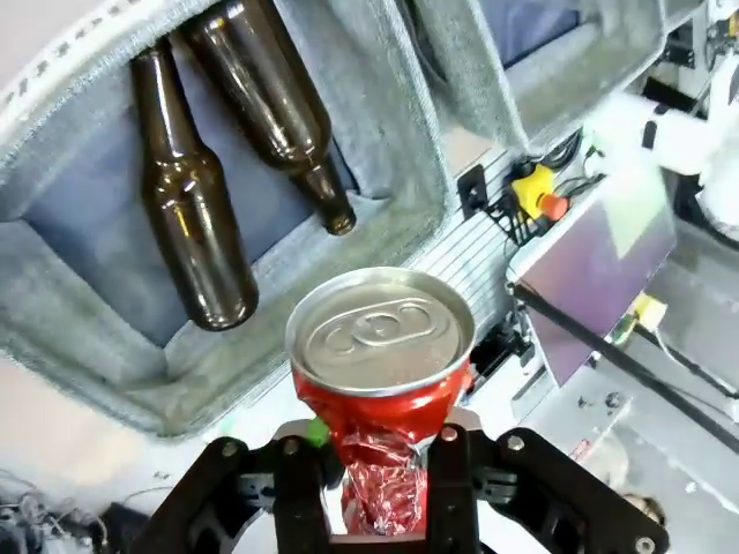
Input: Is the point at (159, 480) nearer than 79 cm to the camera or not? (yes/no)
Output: yes
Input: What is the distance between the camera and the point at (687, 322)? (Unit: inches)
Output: approx. 93.4 in
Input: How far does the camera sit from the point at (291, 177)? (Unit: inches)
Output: approx. 10.8 in
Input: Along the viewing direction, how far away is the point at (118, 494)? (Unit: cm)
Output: approx. 34.2 cm
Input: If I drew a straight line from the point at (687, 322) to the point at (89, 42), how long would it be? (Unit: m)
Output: approx. 3.297 m
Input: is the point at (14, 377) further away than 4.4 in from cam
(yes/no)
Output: yes
